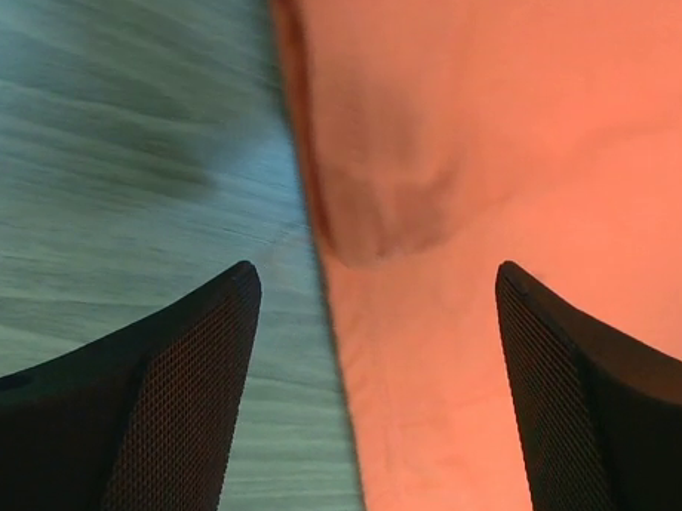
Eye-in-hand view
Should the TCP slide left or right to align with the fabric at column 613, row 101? Right.
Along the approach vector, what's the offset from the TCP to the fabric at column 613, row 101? About 8.1 cm.
